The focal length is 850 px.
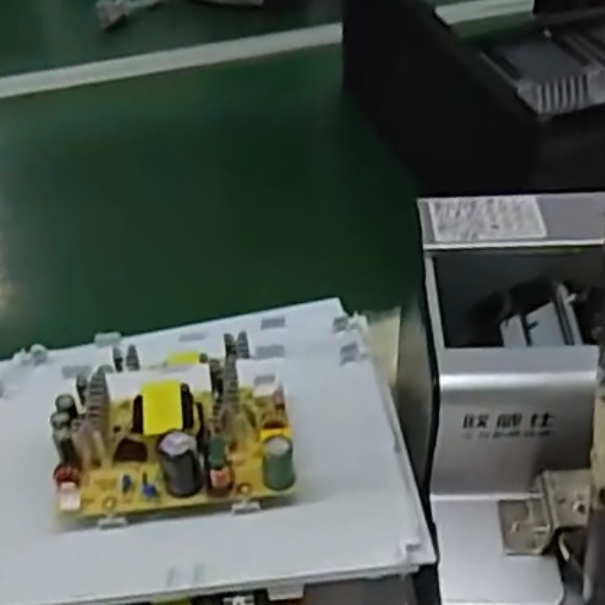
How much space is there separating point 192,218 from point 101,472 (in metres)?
0.908

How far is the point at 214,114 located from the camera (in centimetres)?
110.2

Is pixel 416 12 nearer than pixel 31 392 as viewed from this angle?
No

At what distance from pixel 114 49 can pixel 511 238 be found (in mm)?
692

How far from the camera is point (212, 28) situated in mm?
970

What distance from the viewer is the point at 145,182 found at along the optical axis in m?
1.226

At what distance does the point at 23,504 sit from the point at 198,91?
810 millimetres

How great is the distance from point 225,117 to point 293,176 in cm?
11.7

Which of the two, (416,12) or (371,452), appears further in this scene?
(416,12)

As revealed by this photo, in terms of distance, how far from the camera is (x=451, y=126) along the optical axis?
66.5 centimetres

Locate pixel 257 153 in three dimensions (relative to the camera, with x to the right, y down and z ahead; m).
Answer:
(-0.059, -0.195, 1.126)

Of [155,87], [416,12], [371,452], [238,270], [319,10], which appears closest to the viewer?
[371,452]

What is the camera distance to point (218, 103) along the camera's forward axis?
1092 mm

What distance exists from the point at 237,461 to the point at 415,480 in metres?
0.076

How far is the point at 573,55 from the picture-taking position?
60.5 centimetres

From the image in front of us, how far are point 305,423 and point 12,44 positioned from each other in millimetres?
1108

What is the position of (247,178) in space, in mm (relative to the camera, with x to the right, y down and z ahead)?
(-74, -166, 1146)

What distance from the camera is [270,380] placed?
377mm

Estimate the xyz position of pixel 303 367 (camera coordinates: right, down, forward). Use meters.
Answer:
(0.001, 0.031, 0.409)

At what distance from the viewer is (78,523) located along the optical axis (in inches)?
13.25

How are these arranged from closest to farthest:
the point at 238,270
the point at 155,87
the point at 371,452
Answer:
1. the point at 371,452
2. the point at 155,87
3. the point at 238,270

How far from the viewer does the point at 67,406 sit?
351 mm

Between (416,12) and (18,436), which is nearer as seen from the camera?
(18,436)
